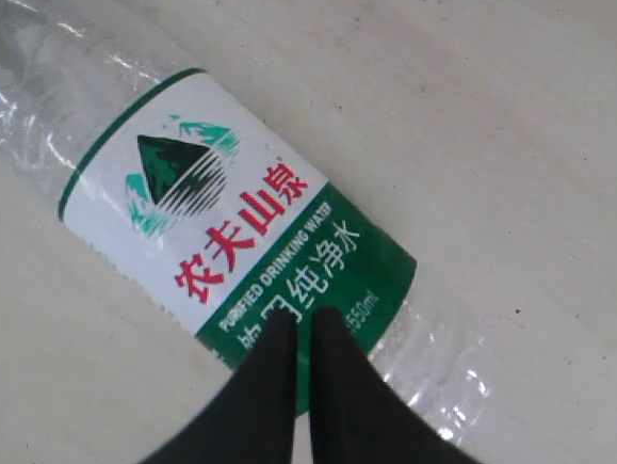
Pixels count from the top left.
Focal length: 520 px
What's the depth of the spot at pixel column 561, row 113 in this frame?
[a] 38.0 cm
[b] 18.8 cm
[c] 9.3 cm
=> [b] 18.8 cm
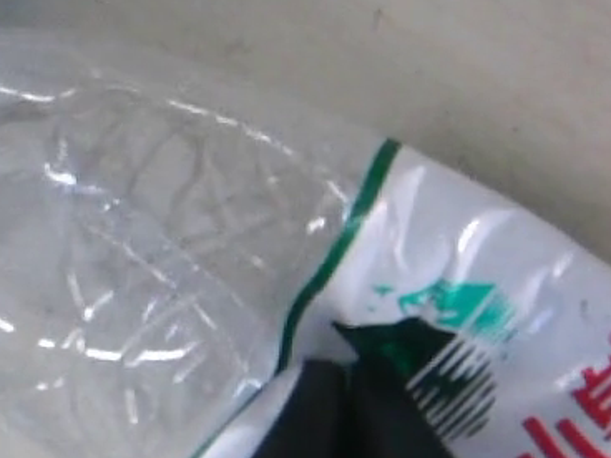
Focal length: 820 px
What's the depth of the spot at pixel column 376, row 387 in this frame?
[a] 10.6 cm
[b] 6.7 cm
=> [a] 10.6 cm
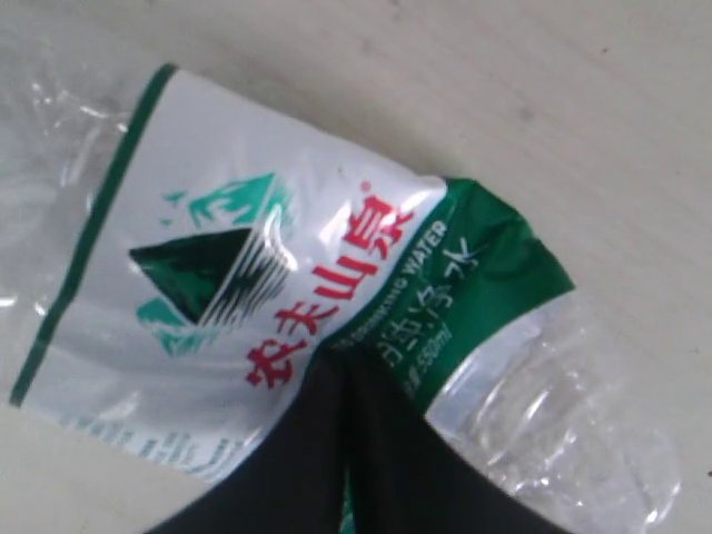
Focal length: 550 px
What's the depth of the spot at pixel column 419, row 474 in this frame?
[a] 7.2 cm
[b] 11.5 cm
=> [a] 7.2 cm
